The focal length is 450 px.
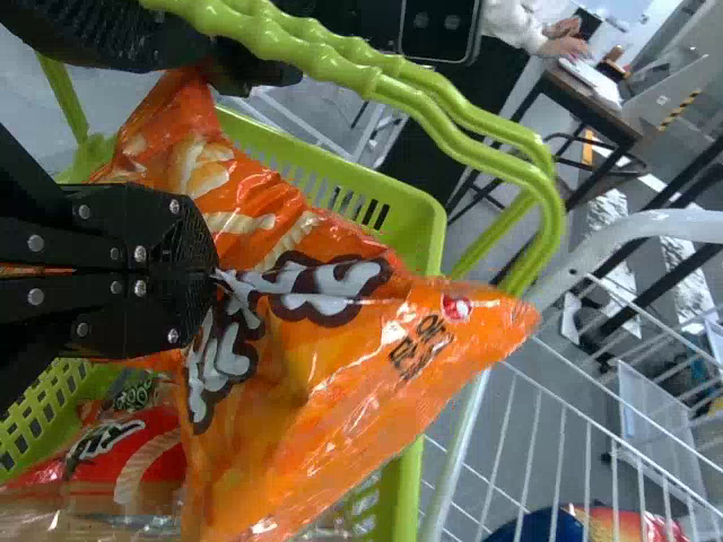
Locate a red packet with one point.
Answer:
(136,459)

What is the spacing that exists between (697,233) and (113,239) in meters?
0.313

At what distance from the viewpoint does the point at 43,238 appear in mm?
99

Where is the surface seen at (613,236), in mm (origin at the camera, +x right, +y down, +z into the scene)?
(167, -22, 298)

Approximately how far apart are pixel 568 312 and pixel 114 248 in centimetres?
248.3

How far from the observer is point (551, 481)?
1.614m

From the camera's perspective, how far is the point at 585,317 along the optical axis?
2.340 meters

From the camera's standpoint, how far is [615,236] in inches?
11.70

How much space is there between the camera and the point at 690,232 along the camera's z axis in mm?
274

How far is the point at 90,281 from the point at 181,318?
46 mm

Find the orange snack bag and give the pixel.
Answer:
(328, 385)

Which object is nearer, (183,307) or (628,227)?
(183,307)

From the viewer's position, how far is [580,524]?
0.337 meters

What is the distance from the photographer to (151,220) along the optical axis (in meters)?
0.138

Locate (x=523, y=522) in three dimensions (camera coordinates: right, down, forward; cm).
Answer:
(13.6, 22.1, 38.3)

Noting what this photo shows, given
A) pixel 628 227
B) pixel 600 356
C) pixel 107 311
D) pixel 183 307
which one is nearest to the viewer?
pixel 107 311

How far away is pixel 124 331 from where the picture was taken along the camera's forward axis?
130mm

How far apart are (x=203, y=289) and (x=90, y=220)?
62 mm

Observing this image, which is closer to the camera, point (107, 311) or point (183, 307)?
point (107, 311)
